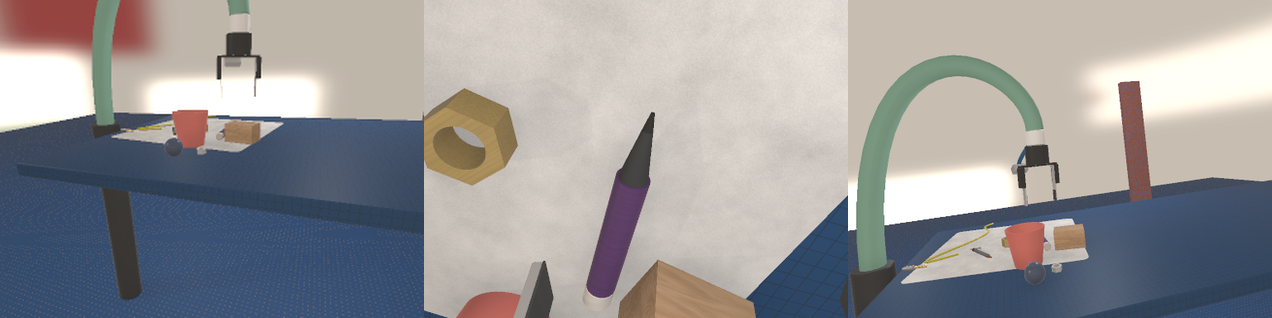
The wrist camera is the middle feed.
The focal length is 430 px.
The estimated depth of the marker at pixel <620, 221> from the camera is 0.232 m.
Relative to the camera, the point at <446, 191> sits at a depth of 0.254 m.
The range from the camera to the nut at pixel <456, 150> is 0.226 m.
